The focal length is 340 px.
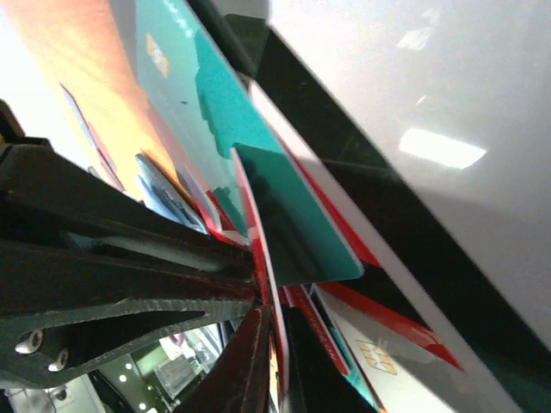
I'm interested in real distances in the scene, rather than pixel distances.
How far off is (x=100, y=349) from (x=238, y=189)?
0.237ft

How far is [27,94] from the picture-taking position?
0.57 metres

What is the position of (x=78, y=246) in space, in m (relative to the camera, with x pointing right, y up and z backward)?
(-0.064, -0.014, -0.111)

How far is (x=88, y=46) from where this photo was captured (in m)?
0.18

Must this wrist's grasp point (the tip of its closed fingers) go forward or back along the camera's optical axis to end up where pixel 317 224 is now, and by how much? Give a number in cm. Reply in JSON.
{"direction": "back", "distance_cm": 2.4}

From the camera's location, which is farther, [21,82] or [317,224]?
[21,82]

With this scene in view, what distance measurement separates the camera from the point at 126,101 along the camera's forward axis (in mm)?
169

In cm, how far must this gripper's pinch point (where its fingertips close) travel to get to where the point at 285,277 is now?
1.4

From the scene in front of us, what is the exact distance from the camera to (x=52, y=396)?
0.87 metres

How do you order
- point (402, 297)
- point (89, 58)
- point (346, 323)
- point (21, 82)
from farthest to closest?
point (21, 82)
point (89, 58)
point (346, 323)
point (402, 297)

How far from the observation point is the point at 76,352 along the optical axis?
0.11m

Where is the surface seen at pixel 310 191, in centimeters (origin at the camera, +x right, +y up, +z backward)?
(0.7, 0.2, -6.7)

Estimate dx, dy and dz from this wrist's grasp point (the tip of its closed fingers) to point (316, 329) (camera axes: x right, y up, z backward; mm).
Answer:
(13, -5, -8)

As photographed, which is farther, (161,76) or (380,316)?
(161,76)

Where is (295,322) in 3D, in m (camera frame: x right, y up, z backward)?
(0.005, -0.028, -0.081)

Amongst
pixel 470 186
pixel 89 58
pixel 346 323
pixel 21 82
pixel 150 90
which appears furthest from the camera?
pixel 21 82

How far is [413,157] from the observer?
0.04m

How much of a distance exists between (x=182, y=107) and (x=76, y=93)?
0.862ft

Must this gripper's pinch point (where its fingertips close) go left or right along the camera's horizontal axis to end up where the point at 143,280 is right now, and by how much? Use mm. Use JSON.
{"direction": "left", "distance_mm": 36}

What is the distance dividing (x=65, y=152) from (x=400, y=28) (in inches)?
28.99

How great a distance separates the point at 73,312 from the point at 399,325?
0.07 m

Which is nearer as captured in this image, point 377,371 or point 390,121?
point 390,121

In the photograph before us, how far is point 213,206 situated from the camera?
5.10 inches

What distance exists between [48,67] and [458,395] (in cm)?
46.9

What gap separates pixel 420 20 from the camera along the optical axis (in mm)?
36

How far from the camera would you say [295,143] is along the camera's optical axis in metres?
0.06

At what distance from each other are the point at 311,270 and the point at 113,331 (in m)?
0.07
